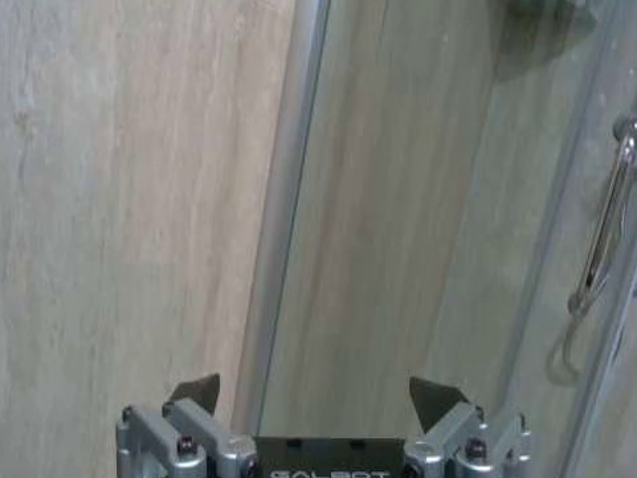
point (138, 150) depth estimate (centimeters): 50.6
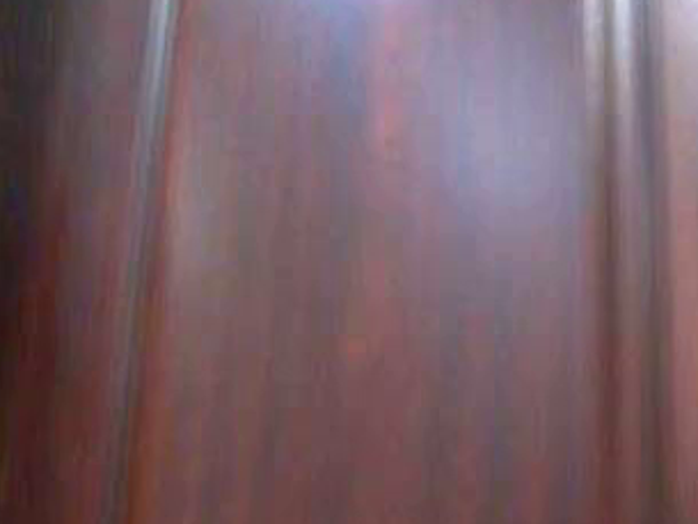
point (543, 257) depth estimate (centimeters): 36.4
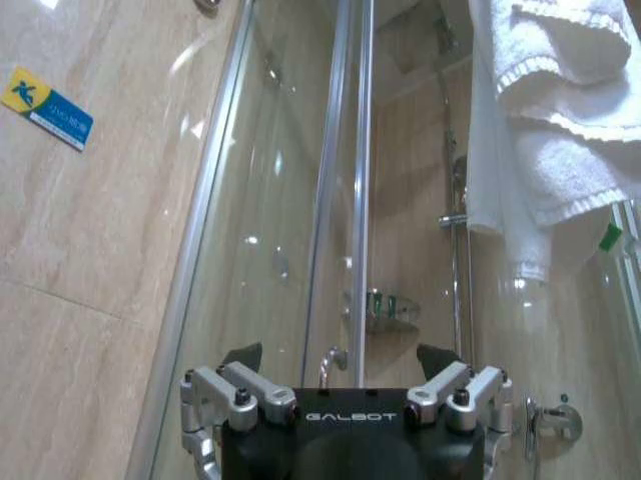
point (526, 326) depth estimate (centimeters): 103.4
